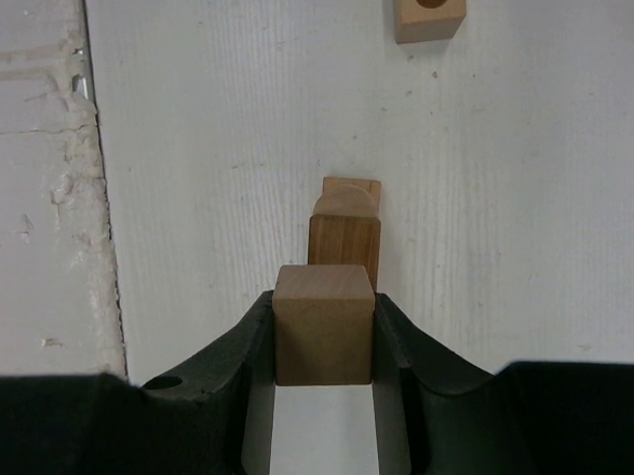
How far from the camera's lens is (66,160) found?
0.237 meters

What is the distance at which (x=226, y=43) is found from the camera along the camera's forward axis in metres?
0.227

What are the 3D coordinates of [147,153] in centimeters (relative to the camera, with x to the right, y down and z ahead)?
(-9.4, -4.6, 23.8)

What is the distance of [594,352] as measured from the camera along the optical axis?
0.742 feet

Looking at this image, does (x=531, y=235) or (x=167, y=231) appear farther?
(x=167, y=231)

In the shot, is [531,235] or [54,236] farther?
[54,236]

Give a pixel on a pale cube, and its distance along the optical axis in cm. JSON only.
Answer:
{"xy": [321, 325], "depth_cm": 12.2}

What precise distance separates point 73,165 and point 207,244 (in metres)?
0.085

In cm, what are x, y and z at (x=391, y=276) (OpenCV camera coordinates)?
(4.1, 2.2, 23.3)

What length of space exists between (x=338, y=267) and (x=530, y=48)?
6.35 inches

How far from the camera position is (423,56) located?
217 millimetres

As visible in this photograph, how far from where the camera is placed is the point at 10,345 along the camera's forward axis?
0.255m

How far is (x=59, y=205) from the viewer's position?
241 mm

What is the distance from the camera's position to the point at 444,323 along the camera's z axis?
23.3 cm

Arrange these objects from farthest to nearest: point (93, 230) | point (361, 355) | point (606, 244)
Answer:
point (93, 230)
point (606, 244)
point (361, 355)

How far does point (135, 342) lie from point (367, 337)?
18.2cm

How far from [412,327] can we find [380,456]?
0.039 metres

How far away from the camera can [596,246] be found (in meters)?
0.219
